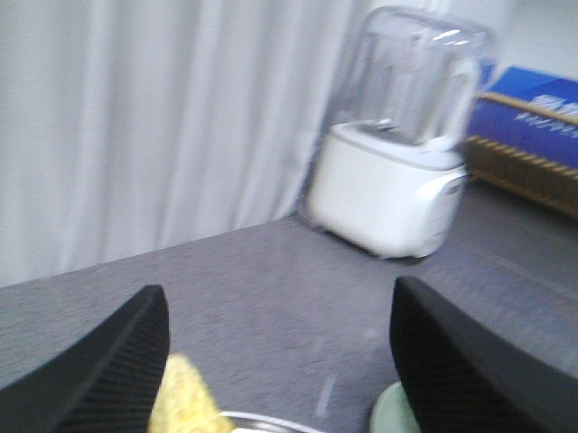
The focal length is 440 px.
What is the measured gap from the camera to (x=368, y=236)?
0.68 metres

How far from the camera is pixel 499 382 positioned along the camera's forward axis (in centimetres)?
7.3

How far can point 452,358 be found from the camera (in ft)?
0.28

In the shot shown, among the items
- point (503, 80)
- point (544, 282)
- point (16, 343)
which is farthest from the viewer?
point (503, 80)

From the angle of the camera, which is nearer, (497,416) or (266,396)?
(497,416)

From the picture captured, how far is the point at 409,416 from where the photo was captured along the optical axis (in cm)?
40.3

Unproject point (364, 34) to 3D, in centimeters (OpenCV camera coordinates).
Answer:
(13.2, -24.6, 69.0)

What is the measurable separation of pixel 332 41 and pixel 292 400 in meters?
0.47

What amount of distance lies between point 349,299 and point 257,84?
1.009 ft

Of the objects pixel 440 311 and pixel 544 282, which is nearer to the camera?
pixel 440 311

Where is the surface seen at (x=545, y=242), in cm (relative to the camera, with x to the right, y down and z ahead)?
(57.2, 10.1, 96.4)

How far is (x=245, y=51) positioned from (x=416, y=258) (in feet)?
1.40

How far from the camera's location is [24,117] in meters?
0.43

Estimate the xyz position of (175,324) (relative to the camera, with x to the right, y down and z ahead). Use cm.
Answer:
(-10.4, 13.2, 45.8)

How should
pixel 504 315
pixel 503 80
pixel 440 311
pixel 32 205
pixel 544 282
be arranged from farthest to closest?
pixel 503 80 > pixel 544 282 > pixel 504 315 > pixel 32 205 > pixel 440 311

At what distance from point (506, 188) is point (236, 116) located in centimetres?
94.2

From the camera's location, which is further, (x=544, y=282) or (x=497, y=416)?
(x=544, y=282)

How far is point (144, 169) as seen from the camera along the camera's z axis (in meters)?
0.54

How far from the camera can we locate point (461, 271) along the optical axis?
2.396 feet

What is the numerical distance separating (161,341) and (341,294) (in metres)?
0.49

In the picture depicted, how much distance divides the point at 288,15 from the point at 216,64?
11.7cm

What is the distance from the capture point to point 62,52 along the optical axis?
41.5 cm

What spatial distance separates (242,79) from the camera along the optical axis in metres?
0.58
